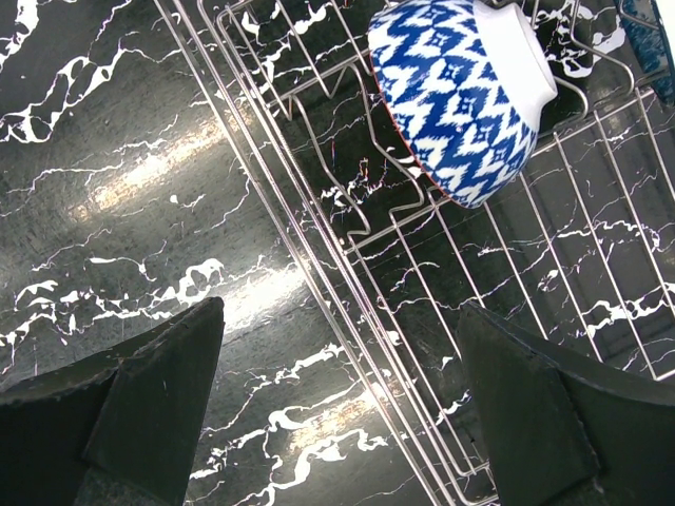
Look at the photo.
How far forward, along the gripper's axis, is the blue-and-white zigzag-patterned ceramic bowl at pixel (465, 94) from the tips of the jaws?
Approx. 8.3 cm
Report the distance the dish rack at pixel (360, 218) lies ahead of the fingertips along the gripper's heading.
Approx. 13.6 cm
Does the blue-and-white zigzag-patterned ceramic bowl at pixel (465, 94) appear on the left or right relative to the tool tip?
Right
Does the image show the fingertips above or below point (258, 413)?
Above
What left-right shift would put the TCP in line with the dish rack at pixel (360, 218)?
Right 1.6 cm
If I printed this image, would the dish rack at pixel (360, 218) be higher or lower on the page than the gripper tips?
Higher
